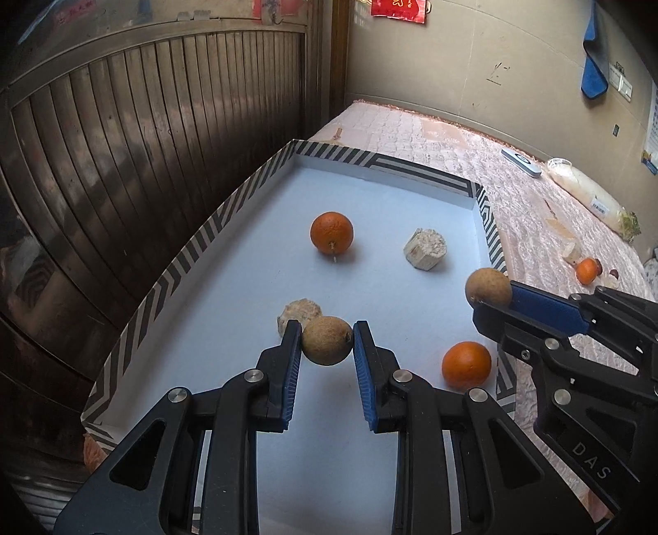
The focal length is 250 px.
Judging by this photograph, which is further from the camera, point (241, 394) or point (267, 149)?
point (267, 149)

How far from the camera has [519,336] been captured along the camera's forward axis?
0.275 feet

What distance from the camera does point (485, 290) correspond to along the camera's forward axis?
110 millimetres

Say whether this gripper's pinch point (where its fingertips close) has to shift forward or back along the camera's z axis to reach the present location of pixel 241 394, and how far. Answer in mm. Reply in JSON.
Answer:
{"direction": "back", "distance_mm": 62}

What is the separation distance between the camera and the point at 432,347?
153 millimetres

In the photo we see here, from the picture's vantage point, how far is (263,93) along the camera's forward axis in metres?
0.38

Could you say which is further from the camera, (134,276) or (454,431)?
(134,276)

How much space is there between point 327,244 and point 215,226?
3.43 inches

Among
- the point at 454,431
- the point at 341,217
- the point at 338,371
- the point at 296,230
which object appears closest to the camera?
the point at 454,431

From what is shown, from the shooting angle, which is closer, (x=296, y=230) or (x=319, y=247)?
(x=319, y=247)

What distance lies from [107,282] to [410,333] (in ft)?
0.96

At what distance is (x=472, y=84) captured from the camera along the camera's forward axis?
519 mm

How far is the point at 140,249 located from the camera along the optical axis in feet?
0.78

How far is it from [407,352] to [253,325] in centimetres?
10.2

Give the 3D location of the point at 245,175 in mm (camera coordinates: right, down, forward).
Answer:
(-146, -171, 426)

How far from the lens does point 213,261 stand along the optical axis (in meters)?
0.19

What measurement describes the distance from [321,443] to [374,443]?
30 mm

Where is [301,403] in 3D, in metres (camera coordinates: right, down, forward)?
(-0.014, 0.077, 0.130)

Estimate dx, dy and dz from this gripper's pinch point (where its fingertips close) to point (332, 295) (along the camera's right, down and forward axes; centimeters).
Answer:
(0.5, -1.7, 4.7)

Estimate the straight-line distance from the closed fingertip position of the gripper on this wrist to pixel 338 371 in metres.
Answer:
0.03

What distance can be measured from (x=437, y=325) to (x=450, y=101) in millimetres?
769

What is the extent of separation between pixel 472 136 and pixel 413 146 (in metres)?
0.23

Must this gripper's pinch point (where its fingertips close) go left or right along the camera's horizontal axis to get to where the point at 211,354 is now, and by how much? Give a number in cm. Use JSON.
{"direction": "left", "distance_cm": 7.3}

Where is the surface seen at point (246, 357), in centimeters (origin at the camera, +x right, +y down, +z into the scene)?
(-4.9, 5.5, 14.6)

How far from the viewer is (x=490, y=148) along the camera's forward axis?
42.3cm

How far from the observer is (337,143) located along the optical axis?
34.8cm

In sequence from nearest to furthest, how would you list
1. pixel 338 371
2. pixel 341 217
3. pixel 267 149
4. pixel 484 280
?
1. pixel 484 280
2. pixel 338 371
3. pixel 341 217
4. pixel 267 149
